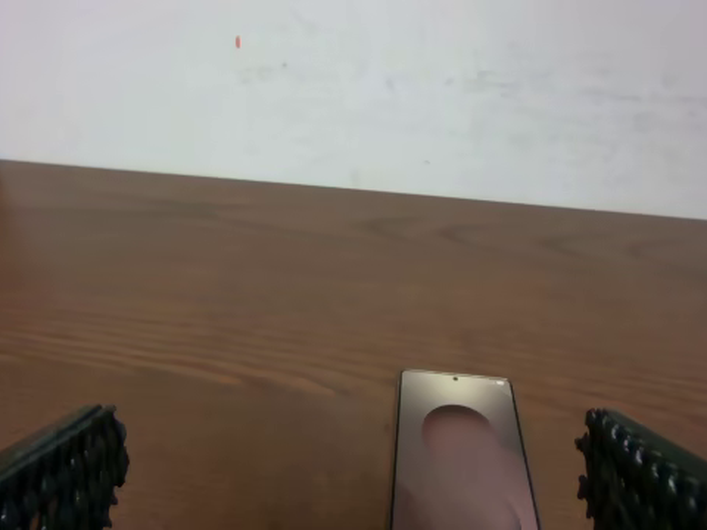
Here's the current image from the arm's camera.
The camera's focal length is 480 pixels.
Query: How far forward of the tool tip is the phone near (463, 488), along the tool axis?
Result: 0.115 m
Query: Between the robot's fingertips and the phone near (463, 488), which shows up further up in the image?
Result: the robot's fingertips
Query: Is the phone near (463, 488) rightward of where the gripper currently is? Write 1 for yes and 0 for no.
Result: 1
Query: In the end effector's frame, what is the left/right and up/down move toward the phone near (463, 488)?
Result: right: 0.057 m; down: 0.158 m
